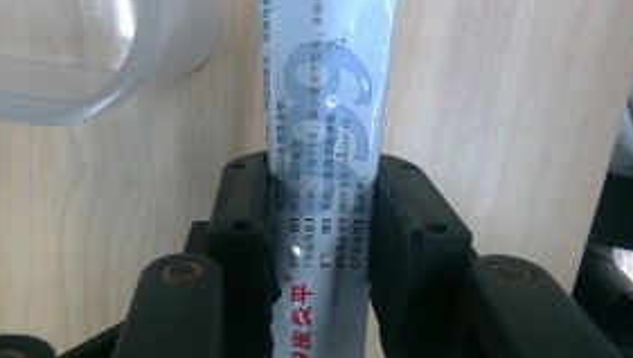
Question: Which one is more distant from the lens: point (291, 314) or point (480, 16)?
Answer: Point (480, 16).

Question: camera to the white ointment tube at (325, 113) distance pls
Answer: 0.087 metres.

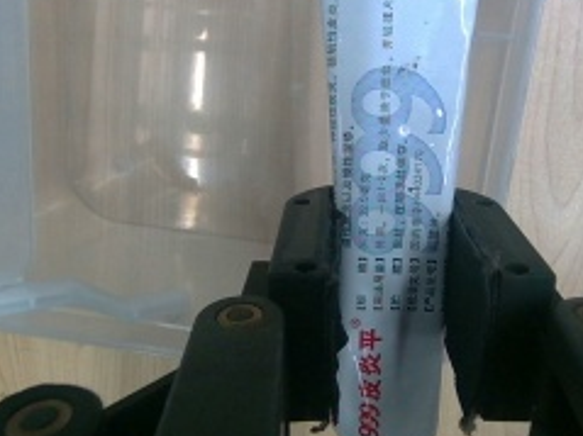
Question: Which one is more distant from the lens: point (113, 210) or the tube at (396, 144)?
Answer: Point (113, 210).

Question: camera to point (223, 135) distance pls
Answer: 0.246 metres.

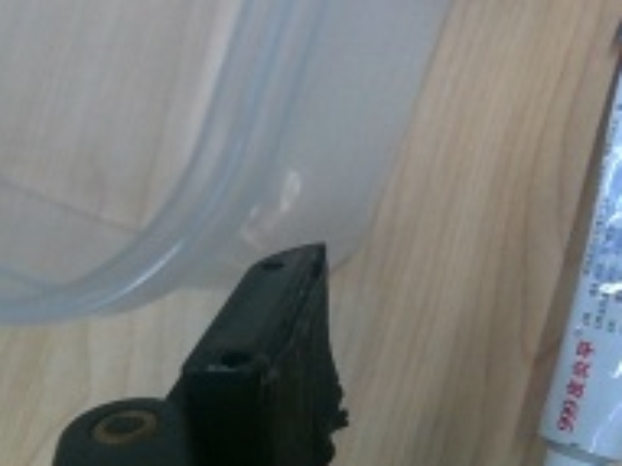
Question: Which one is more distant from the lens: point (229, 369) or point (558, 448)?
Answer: Point (558, 448).

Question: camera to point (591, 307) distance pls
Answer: 0.160 metres.

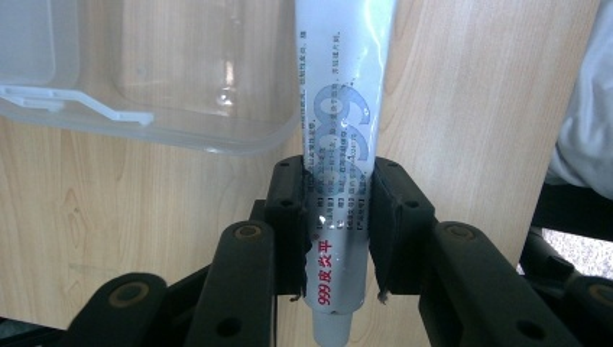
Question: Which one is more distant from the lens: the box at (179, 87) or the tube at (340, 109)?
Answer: The box.

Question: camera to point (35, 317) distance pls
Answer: 0.347 metres.

